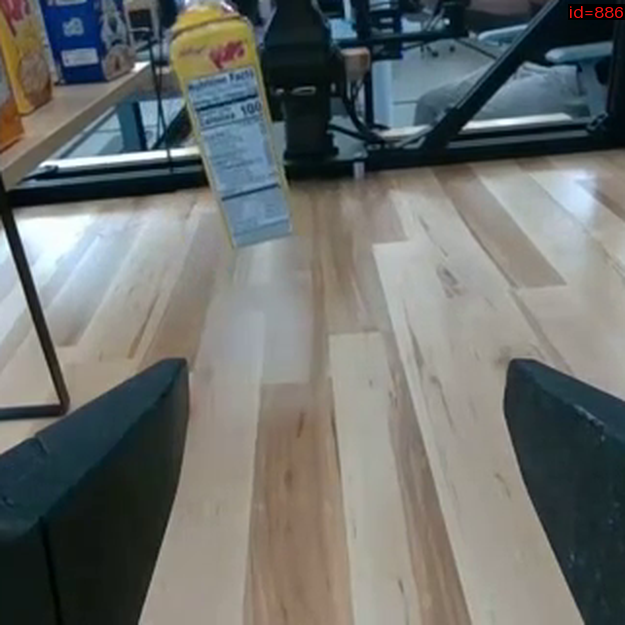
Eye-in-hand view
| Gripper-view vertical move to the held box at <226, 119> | up |
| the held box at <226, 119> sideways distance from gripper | 4.8 centimetres left |
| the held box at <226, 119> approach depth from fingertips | 23.7 centimetres |
